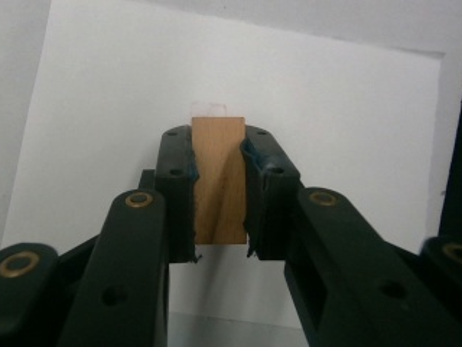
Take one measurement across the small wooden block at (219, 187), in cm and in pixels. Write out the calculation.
Physical span ≈ 3.9 cm
Edge pixels: (218, 117), (220, 243)
Apparent span = √((220 − 218)² + (243 − 117)²) = 126 px
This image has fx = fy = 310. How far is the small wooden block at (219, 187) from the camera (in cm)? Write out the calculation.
Depth = focal length × physical span / apparent span = 310 × 3.9 / 126 = 9.6 cm
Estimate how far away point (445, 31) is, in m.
0.119
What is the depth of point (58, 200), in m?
0.105
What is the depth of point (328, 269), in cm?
6.0
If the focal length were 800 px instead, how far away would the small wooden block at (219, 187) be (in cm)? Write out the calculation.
Depth = focal length × physical span / apparent span = 800 × 3.9 / 126 = 24.8 cm
